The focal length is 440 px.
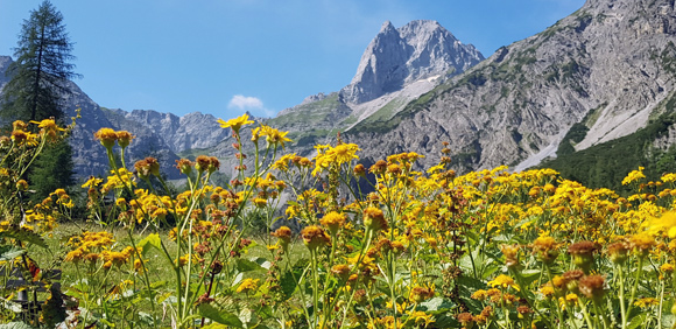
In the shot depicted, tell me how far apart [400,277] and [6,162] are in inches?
101

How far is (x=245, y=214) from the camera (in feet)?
10.8

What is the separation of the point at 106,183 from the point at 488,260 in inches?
129

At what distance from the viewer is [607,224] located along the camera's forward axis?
4036mm

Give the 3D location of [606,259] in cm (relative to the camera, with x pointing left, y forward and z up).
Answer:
(-228, 380, -81)

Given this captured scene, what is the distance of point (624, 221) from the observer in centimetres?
442

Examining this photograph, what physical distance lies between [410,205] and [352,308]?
108 cm

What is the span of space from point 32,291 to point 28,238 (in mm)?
800

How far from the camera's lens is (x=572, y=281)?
1281 millimetres

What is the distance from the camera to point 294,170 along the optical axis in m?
3.91

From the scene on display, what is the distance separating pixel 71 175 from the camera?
93.6 feet

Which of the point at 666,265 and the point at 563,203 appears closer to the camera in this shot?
the point at 666,265

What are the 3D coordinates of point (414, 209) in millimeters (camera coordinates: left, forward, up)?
(-555, 3222, -329)

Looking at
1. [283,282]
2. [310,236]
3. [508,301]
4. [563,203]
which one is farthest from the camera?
[563,203]

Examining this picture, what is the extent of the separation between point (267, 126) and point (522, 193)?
397 cm

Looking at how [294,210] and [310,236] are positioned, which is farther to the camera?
[294,210]

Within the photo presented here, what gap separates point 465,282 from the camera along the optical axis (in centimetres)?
286

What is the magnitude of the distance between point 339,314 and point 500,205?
2757mm

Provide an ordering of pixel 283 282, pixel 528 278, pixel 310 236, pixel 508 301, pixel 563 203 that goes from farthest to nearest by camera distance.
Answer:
pixel 563 203 → pixel 528 278 → pixel 283 282 → pixel 508 301 → pixel 310 236

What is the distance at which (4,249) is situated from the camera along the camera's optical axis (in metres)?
1.96

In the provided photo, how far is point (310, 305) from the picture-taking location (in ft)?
9.54

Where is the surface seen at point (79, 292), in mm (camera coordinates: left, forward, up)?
(1513, 2528, -748)

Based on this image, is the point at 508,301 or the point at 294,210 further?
the point at 294,210
